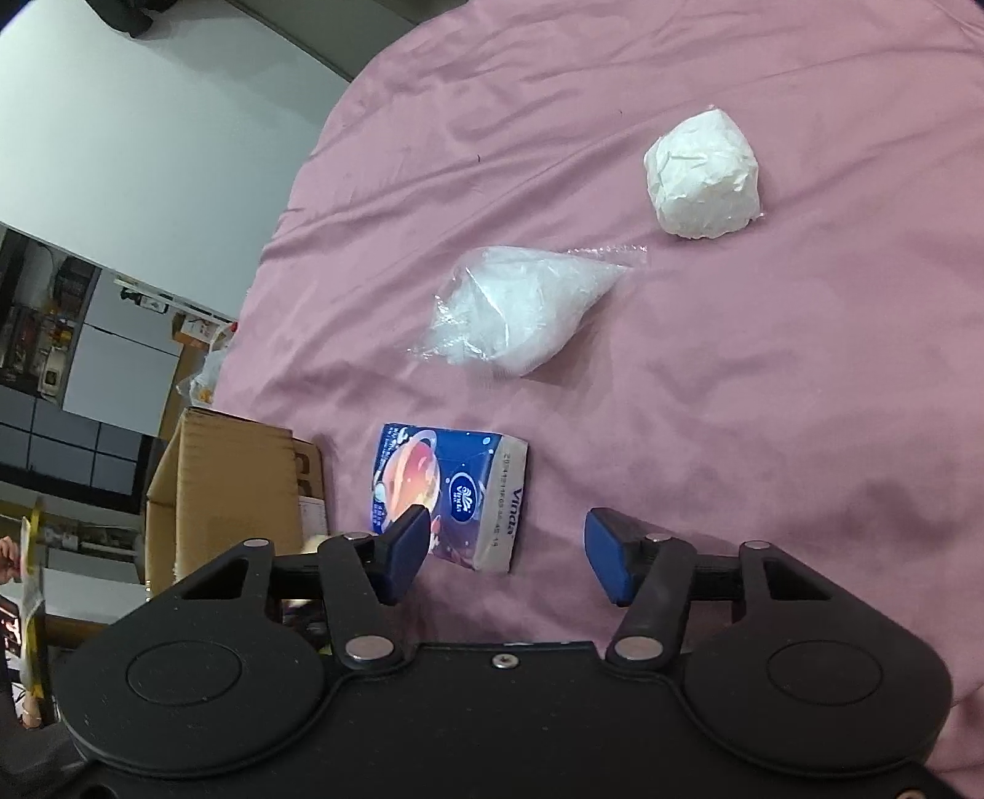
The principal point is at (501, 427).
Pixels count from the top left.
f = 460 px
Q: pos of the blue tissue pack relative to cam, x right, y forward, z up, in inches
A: (-0.6, 6.5, -1.0)
